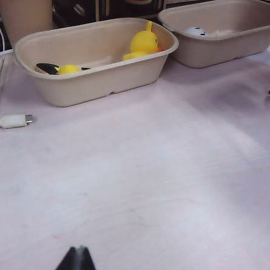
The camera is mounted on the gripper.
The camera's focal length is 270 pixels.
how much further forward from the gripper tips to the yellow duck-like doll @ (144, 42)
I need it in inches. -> 11.3
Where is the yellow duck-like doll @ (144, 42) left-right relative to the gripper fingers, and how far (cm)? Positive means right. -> 5.1
